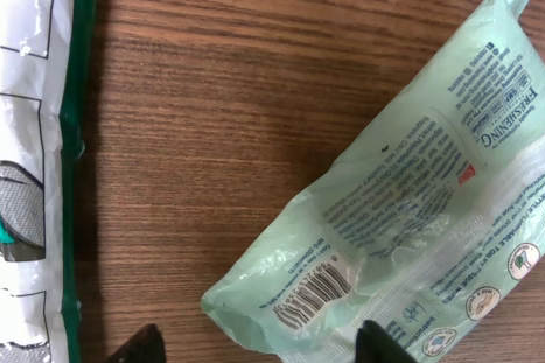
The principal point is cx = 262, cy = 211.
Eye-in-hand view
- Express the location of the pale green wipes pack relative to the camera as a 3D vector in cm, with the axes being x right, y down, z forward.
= (4.3, 0.9, 11.2)
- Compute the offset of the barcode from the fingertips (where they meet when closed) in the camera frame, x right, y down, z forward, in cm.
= (1.9, -1.1, 1.7)
